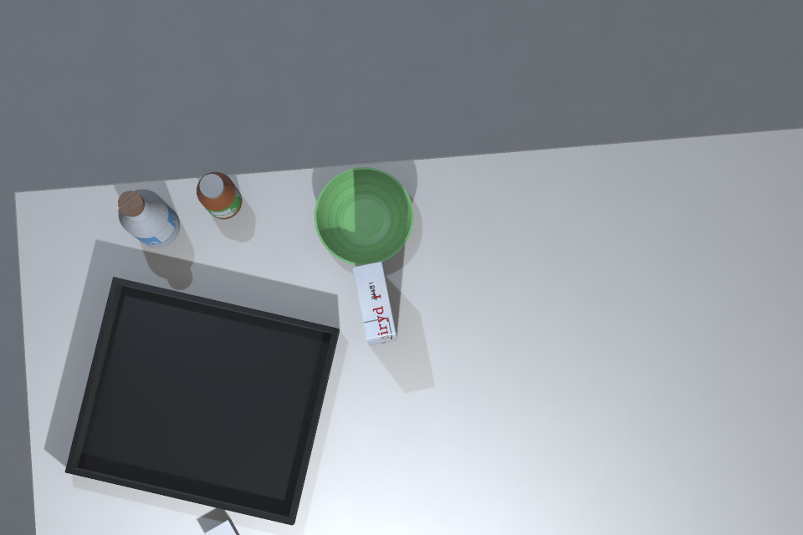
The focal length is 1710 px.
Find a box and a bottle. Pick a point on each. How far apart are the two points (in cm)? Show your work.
Box: pixel (375, 303), depth ≈ 211.7 cm
Bottle: pixel (148, 217), depth ≈ 211.9 cm
Offset in the image plane ≈ 30.0 cm
Depth offset = 211.9 - 211.7 = 0.2 cm
Distance = √(offset in the image plane² + depth offset²) = √(30.0² + 0.2²) = 30.0 cm
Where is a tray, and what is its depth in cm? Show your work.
Position in the image: (202, 400)
Edge pixels: (89, 374), (316, 427)
Size in the image = √((316 - 89)² + (427 - 374)²) = 233 px
Physical size ≈ 30.4 cm
Distance = focal length × physical size / size in the image = 1710 × 30.4 / 233 = 223.1 cm
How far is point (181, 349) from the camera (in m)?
2.274
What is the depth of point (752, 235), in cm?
228.9
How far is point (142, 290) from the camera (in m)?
2.281
